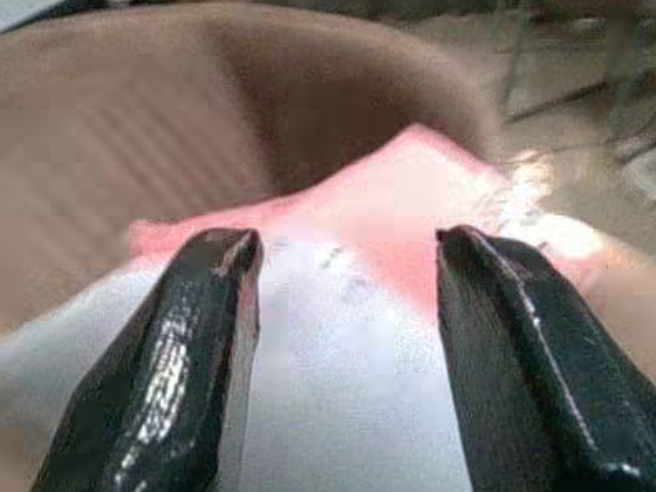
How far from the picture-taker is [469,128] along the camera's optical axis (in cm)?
79.0

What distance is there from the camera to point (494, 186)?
2.000ft

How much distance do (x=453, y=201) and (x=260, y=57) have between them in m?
0.305

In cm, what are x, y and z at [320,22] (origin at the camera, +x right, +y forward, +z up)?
(-0.9, 78.1, 26.3)

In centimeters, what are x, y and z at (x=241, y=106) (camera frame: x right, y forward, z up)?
(-9.6, 73.4, 15.3)

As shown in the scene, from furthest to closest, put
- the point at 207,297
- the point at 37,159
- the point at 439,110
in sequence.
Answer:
the point at 439,110 → the point at 37,159 → the point at 207,297

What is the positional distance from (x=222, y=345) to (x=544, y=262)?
0.044m

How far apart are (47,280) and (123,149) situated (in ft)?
0.542

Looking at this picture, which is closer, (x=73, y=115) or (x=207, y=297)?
(x=207, y=297)

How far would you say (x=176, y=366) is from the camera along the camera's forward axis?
66mm

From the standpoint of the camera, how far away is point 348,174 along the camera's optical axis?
2.074 ft

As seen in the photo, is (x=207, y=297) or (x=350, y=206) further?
(x=350, y=206)

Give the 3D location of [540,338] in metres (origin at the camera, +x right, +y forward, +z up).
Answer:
(0.022, 0.072, -0.009)

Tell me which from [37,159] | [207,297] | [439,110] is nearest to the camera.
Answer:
[207,297]

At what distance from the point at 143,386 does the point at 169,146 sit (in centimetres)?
61.8

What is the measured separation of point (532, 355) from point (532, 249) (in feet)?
0.089

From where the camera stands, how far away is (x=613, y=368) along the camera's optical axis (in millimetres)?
69

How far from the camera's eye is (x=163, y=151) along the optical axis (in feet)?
2.125

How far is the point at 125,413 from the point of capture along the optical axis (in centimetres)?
6.2

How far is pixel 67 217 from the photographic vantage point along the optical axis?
54.3 centimetres

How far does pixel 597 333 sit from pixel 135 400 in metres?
0.048

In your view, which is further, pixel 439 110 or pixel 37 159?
pixel 439 110

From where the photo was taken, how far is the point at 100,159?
1.949 feet
